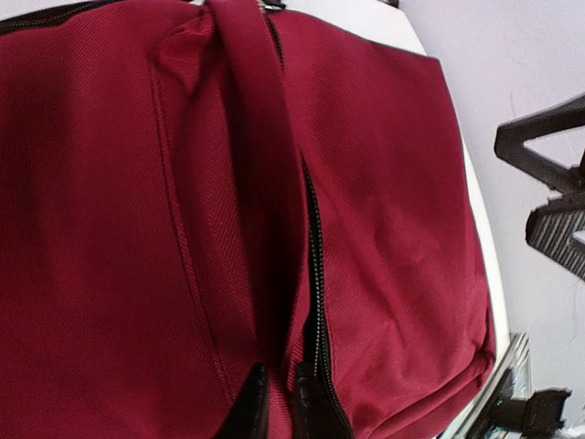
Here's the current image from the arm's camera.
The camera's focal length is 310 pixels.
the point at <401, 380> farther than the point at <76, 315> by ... 0.047 m
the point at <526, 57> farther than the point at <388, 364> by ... 0.237 m
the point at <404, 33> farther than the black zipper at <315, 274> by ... 0.359 m
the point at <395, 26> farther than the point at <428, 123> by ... 0.306 m
